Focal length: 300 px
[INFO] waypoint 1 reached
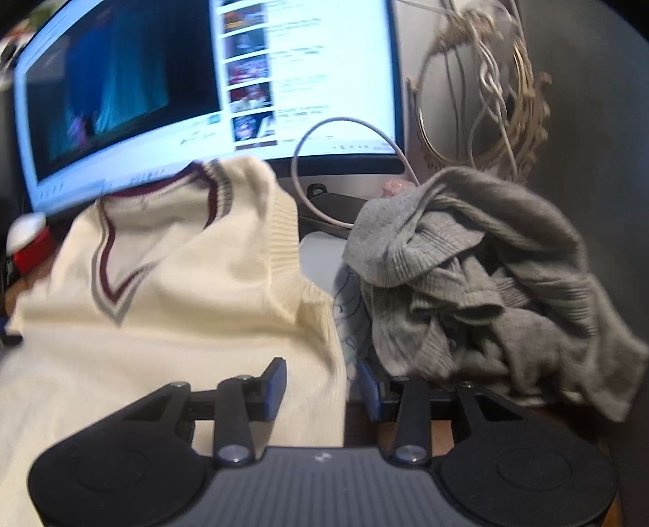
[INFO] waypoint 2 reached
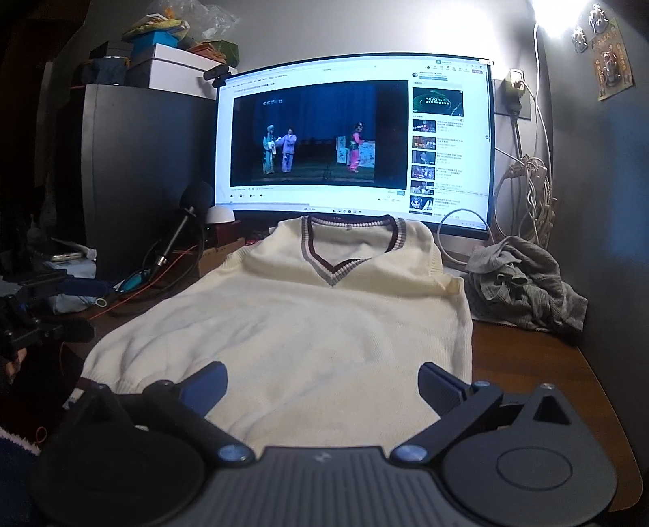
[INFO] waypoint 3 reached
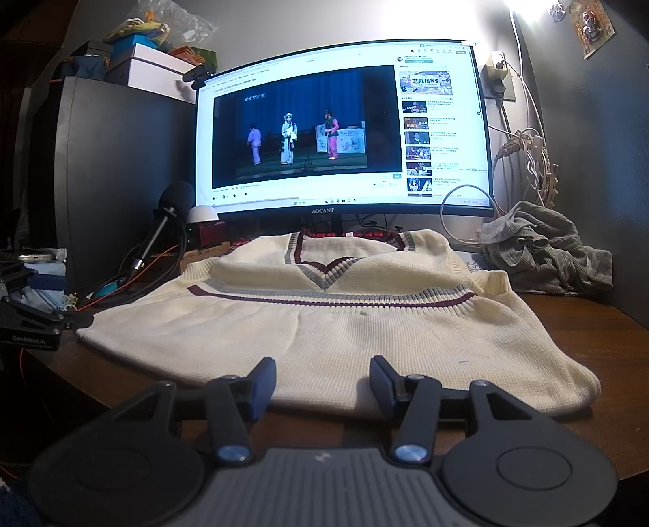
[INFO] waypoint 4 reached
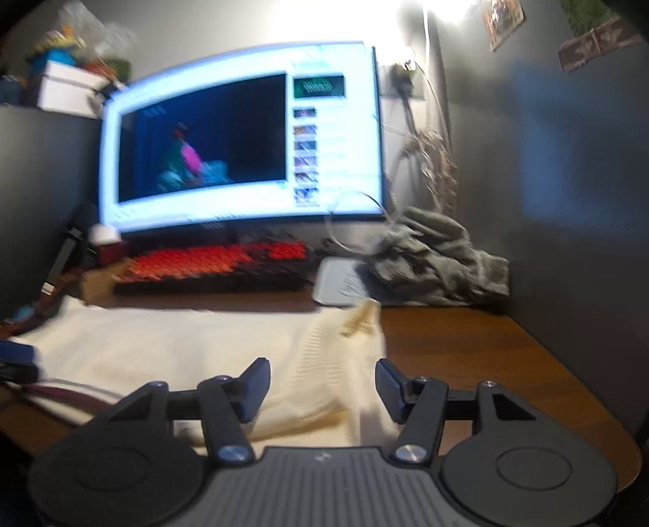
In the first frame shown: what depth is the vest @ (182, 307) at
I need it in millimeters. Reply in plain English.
The camera's distance to the vest @ (182, 307) comes out to 210 mm.
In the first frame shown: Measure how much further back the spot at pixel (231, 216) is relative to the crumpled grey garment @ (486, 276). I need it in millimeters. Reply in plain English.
The front-to-back separation from the crumpled grey garment @ (486, 276) back to the spot at pixel (231, 216) is 120 mm.
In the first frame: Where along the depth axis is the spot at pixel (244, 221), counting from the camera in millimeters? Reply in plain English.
The distance between the lens and the spot at pixel (244, 221) is 246 mm.
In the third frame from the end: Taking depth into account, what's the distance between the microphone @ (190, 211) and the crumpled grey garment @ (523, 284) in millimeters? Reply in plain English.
Measured point to point, the microphone @ (190, 211) and the crumpled grey garment @ (523, 284) are 609 mm apart.
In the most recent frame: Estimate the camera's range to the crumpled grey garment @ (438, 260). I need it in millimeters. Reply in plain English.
The crumpled grey garment @ (438, 260) has a depth from the camera of 347 mm.
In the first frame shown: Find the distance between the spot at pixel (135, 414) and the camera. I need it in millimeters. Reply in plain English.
The spot at pixel (135, 414) has a depth from the camera of 65 mm.
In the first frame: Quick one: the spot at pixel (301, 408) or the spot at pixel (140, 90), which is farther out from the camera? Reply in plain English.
Looking at the spot at pixel (140, 90) and the spot at pixel (301, 408), the one further back is the spot at pixel (140, 90).
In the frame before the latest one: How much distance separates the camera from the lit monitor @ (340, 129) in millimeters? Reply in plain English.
Measured from the camera, the lit monitor @ (340, 129) is 496 mm away.
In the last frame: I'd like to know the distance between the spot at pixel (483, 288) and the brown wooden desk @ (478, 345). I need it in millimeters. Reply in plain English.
The brown wooden desk @ (478, 345) lies at a distance from the spot at pixel (483, 288) of about 103 mm.
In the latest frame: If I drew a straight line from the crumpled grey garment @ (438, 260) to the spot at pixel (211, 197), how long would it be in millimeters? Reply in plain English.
The real-world distance between the crumpled grey garment @ (438, 260) and the spot at pixel (211, 197) is approximately 405 mm.
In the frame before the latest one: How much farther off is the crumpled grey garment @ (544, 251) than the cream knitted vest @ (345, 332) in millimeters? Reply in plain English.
The camera's distance to the crumpled grey garment @ (544, 251) is greater than its distance to the cream knitted vest @ (345, 332) by 82 mm.
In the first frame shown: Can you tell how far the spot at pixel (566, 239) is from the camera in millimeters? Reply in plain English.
The distance between the lens and the spot at pixel (566, 239) is 120 mm.
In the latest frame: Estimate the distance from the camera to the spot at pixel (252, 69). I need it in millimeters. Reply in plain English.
Measured from the camera, the spot at pixel (252, 69) is 437 mm away.
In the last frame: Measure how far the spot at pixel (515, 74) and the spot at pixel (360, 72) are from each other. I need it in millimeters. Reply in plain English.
Between the spot at pixel (515, 74) and the spot at pixel (360, 72), the distance is 299 mm.
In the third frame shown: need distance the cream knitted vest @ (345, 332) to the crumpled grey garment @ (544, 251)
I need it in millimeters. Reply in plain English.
The direct distance between the cream knitted vest @ (345, 332) and the crumpled grey garment @ (544, 251) works out to 291 mm.
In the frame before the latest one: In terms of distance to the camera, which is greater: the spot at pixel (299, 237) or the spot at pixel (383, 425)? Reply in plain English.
Checking the spot at pixel (299, 237) against the spot at pixel (383, 425), the farther from the camera turns out to be the spot at pixel (299, 237).
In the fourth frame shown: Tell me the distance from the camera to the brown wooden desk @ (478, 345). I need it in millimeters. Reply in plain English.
The camera is separated from the brown wooden desk @ (478, 345) by 254 mm.
